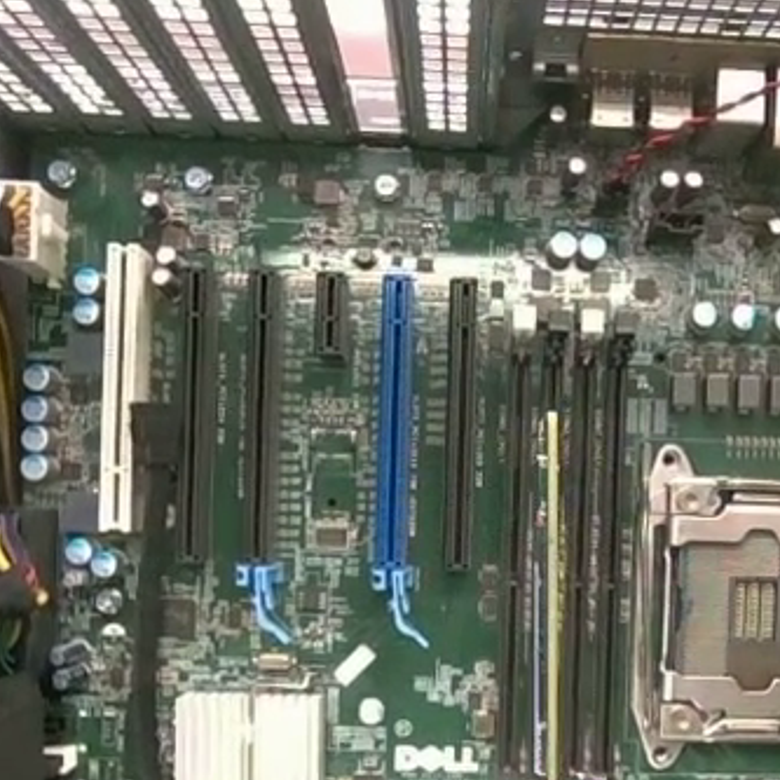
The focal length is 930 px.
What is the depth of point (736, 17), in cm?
24.7
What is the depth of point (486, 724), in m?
0.293
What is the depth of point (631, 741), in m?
0.295
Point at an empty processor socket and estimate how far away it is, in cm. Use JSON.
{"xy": [748, 614], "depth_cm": 29.4}
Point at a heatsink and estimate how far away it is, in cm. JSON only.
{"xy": [251, 757], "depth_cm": 28.3}
